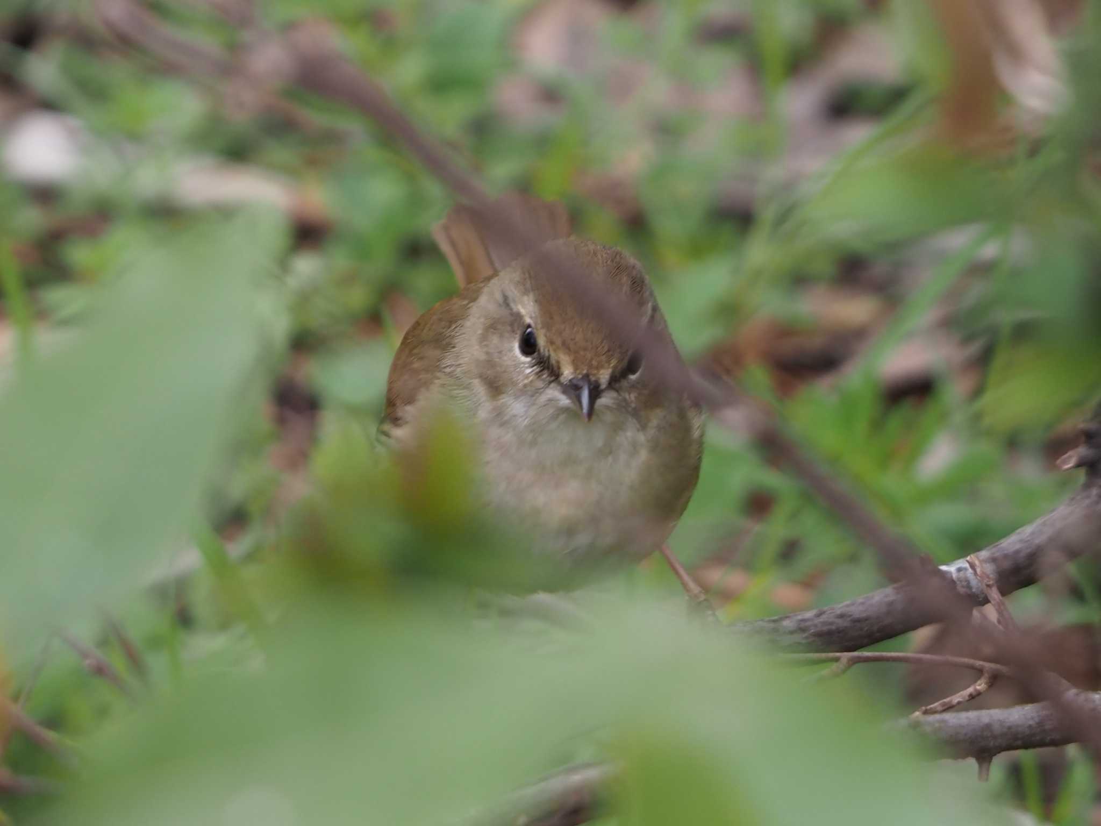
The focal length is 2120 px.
Do you know how wide the bird perched on branch is? A rough figure will do. Tell me briefly.
I'd say 5 cm.
How far into the scene is the bird perched on branch, counting from the camera? A rough figure will do. Tell me briefly.
Somewhere near 38 cm.
